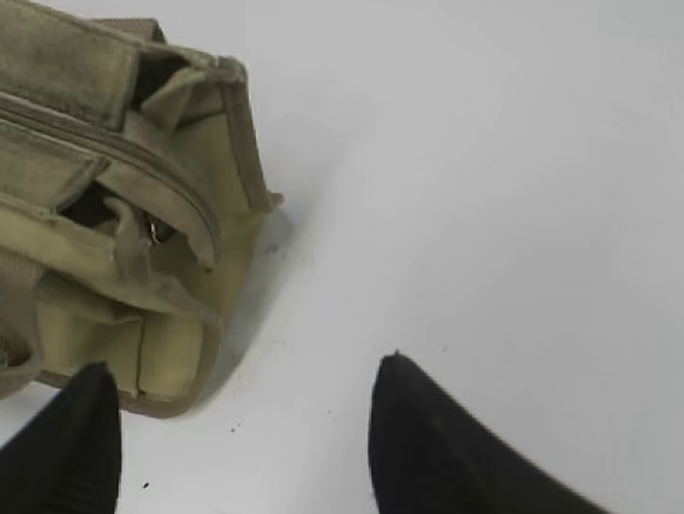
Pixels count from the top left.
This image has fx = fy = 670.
To center the zipper on the gripper's axis, what sideways and vertical motion is required?
[1] left: 3 in, down: 1 in
[2] right: 3 in, up: 1 in
[3] right: 3 in, down: 1 in
[4] left: 3 in, up: 1 in
4
State whether the khaki fabric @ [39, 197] appears left or right of the gripper.
[1] left
[2] right
1
Teleop check — nudging the hand 10 in forward, would it still be short of the zipper?
[1] No
[2] Yes
1
